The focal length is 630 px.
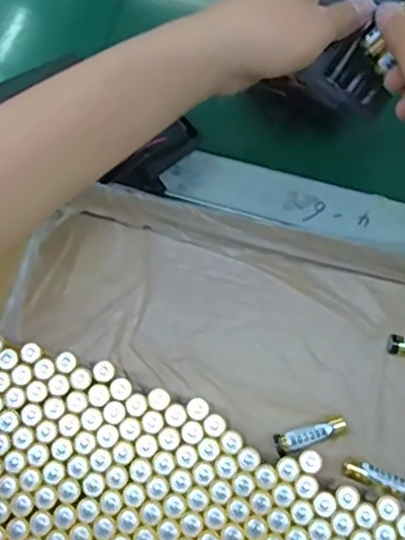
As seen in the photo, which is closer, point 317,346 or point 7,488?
point 7,488

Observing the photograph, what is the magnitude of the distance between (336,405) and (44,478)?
0.19 metres

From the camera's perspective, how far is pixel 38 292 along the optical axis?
46.8cm

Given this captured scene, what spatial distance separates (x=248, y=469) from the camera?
1.279 feet

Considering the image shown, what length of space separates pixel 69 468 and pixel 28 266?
154 mm

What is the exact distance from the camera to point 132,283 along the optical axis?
466 millimetres

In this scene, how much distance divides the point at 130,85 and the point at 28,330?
7.95 inches

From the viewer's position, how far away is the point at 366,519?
37.8cm

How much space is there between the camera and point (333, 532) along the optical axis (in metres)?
0.38

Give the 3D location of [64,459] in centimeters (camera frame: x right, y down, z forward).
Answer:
(-8.3, 11.4, 39.9)

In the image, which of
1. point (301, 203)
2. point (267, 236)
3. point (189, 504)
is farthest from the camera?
point (301, 203)

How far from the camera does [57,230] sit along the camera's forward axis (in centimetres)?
47.7

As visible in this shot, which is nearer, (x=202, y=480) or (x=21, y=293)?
(x=202, y=480)

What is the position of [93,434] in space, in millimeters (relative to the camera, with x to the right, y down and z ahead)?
(-66, 100, 400)

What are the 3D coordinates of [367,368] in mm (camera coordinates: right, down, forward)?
(115, 68, 439)

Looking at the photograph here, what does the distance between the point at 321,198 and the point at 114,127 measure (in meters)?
0.19

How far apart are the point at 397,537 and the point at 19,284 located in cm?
30.2

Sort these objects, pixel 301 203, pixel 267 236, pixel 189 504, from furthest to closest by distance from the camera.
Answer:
pixel 301 203, pixel 267 236, pixel 189 504

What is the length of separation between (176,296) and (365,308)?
13.6 cm

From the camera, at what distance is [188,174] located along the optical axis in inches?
19.22

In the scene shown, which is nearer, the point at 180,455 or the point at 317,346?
the point at 180,455

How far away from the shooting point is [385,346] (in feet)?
1.45

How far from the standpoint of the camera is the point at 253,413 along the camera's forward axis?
43.7 cm
